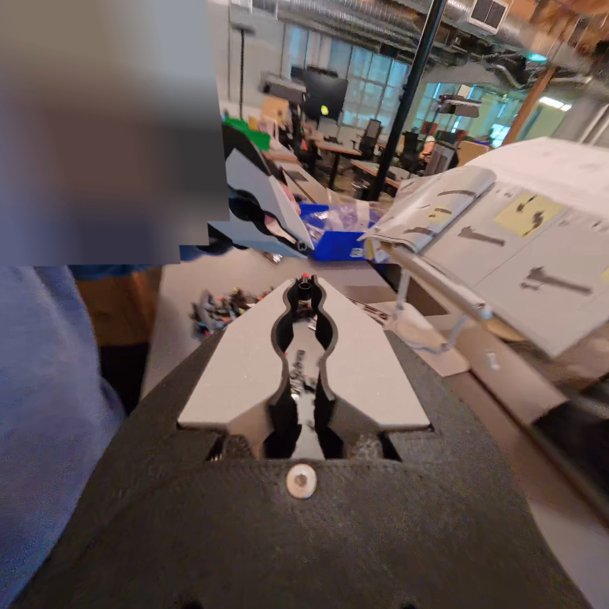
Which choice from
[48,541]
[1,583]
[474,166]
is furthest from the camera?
[474,166]

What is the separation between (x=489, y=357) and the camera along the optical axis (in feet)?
1.706

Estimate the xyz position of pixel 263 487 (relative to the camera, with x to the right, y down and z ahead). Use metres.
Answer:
(-0.008, 0.035, 0.049)

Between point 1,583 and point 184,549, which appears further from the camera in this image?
point 1,583

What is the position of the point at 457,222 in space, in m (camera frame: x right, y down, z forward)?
(0.275, -0.147, 0.460)

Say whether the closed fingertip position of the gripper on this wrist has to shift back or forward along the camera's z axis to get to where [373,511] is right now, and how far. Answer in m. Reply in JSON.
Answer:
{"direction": "back", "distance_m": 0.107}

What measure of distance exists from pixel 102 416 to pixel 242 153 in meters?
0.343

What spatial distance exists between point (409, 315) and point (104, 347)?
2.200 ft

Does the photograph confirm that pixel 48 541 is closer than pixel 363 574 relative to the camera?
No

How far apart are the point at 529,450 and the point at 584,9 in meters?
7.483

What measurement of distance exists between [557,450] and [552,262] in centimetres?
31.0

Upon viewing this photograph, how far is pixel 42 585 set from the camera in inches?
1.59

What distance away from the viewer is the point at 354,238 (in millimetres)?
743

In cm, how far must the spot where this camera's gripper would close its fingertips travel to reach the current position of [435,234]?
41.0

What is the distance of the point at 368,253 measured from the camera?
0.654 meters

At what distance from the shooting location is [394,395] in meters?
0.071

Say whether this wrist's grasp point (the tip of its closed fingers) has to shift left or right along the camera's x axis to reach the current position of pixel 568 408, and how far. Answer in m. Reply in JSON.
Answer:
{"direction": "right", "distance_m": 0.419}

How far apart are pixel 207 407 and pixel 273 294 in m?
0.058

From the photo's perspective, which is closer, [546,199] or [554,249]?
[554,249]

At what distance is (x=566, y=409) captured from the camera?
1.343ft

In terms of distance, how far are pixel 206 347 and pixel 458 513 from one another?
0.250ft

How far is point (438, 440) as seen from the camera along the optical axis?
2.37 inches

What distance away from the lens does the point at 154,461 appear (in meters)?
0.056

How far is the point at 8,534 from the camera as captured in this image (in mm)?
194

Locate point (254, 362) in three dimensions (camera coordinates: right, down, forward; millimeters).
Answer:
(-16, 18, 80)

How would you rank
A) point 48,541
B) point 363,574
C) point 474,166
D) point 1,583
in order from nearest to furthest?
point 363,574
point 1,583
point 48,541
point 474,166

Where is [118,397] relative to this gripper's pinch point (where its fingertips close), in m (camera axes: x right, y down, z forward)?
(-0.314, 0.172, 0.278)
